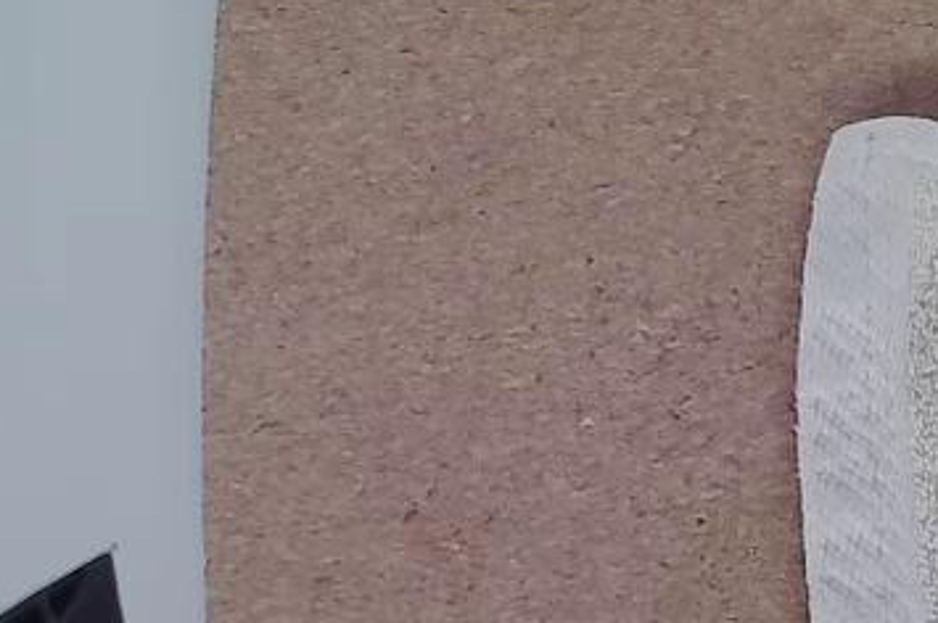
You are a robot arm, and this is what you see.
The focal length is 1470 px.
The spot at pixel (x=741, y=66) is 0.000 m above the tabletop.
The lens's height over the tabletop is 0.234 m.
